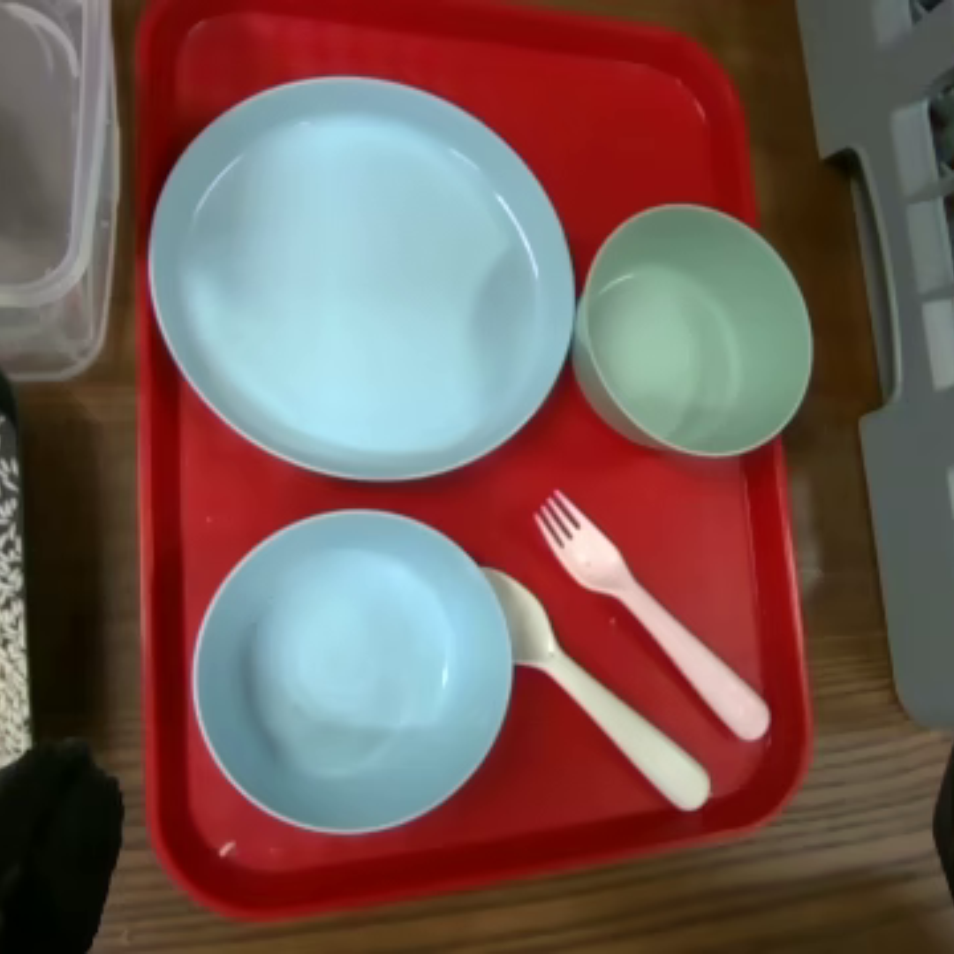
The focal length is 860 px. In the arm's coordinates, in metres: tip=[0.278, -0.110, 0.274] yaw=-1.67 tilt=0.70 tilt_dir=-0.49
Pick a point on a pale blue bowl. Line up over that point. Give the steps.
Pale blue bowl: at (353, 637)
Spot straight below the gripper: (316, 674)
Error right in the image: about 0.015 m
Error up in the image: about 0.016 m
Image right, in the arm's axes = (cos(yaw), sin(yaw)) = (cos(-1.67), sin(-1.67)) = (-0.099, -0.995)
Image up, in the arm's axes = (-sin(yaw), cos(yaw)) = (0.995, -0.099)
Move = error right * image right + error up * image up = 0.015 * (-0.099, -0.995) + 0.016 * (0.995, -0.099) = (0.014, -0.017) m
Target = tip + move = (0.278, -0.110) + (0.014, -0.017) = (0.292, -0.127) m
Distance to move = sqrt(0.014^2 + (-0.017)^2) = 0.022 m
Lined up to begin with (within 0.02 m)? 0.022 >= 0.02, so no
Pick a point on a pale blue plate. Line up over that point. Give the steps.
Pale blue plate: at (364, 276)
Spot straight below the gripper: (316, 674)
Error right in the image: about 0.011 m
Error up in the image: about 0.178 m
Image right, in the arm's axes = (cos(yaw), sin(yaw)) = (cos(-1.67), sin(-1.67)) = (-0.099, -0.995)
Image up, in the arm's axes = (-sin(yaw), cos(yaw)) = (0.995, -0.099)
Move = error right * image right + error up * image up = 0.011 * (-0.099, -0.995) + 0.178 * (0.995, -0.099) = (0.176, -0.029) m
Target = tip + move = (0.278, -0.110) + (0.176, -0.029) = (0.454, -0.139) m
Distance to move = sqrt(0.176^2 + (-0.029)^2) = 0.178 m
Lined up to begin with (within 0.02 m)? 0.178 >= 0.02, so no
